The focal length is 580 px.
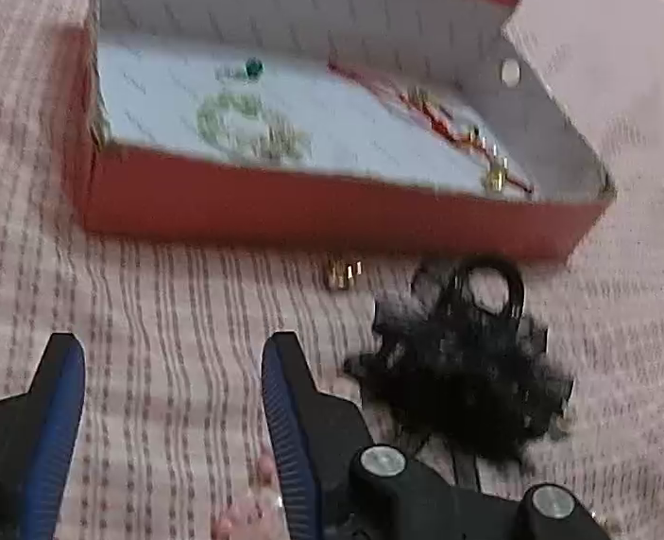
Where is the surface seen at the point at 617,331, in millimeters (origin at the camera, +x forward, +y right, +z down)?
(298, 163, 37)

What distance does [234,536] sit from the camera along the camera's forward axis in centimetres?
15.4

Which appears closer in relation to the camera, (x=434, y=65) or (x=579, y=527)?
(x=579, y=527)

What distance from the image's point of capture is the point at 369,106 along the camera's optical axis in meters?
0.336

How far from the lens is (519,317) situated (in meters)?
0.213

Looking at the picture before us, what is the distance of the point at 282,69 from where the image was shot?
32.4 centimetres

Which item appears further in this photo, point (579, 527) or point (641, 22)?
point (641, 22)

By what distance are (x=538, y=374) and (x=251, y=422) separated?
0.333 feet

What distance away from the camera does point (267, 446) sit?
178 millimetres

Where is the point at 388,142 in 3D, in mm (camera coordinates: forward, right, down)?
(317, 33, -69)

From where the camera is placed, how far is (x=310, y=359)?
8.08 inches

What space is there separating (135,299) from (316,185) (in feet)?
0.246

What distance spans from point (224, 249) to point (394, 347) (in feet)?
0.246

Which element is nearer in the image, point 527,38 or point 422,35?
point 422,35

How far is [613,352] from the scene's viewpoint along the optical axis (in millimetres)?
287

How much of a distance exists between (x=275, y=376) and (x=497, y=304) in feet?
0.581

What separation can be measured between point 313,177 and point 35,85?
140mm

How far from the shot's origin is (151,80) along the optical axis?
0.882ft

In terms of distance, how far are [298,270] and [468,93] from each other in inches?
9.67

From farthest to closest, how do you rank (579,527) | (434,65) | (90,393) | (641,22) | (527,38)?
1. (641,22)
2. (527,38)
3. (434,65)
4. (90,393)
5. (579,527)

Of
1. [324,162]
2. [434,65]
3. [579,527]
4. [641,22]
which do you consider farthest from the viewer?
[641,22]

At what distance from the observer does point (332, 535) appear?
0.244 ft

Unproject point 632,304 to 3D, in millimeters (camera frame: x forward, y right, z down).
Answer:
(323, 188, 25)
